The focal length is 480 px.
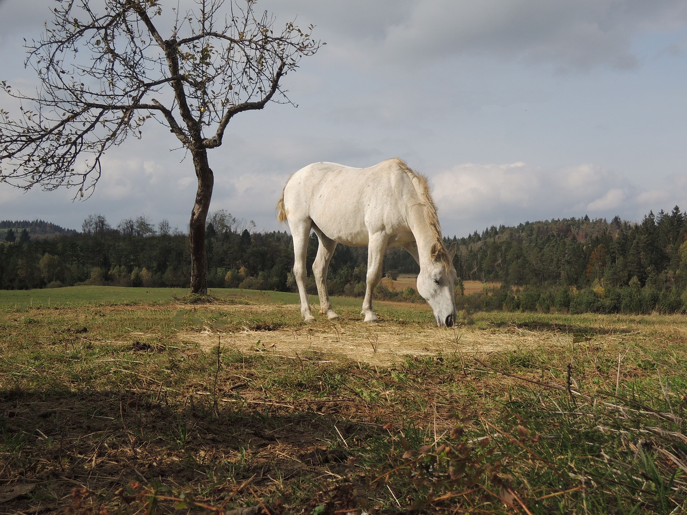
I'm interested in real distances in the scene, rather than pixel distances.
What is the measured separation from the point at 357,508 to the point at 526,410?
1.39 metres

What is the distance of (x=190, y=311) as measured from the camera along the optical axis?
9.52 meters

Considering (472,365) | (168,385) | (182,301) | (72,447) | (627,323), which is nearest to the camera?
(72,447)

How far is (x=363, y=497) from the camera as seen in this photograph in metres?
1.92

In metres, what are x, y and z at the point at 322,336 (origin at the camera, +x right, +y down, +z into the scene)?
(-0.27, 1.03, 6.29)

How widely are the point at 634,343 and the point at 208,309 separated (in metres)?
9.34

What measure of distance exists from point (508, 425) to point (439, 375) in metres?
1.79

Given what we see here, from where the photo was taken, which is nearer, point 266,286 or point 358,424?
point 358,424

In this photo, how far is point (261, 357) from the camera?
464 cm

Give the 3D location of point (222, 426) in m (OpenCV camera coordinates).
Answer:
(-0.72, 1.00, 2.87)

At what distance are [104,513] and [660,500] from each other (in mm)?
1878

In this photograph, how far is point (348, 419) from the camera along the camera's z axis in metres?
2.98

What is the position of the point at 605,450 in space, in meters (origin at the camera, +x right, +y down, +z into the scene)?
(1.08, 0.79, 1.99)

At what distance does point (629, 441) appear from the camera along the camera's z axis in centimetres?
197

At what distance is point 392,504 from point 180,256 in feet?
134

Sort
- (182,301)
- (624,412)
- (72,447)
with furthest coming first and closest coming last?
(182,301) → (72,447) → (624,412)

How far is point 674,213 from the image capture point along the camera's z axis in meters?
58.1

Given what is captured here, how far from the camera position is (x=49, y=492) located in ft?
6.99

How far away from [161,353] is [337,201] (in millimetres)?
4650

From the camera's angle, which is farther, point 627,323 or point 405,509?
point 627,323

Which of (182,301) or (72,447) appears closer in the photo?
(72,447)

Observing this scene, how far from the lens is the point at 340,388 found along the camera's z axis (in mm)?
3643

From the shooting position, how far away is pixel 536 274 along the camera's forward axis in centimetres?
5588
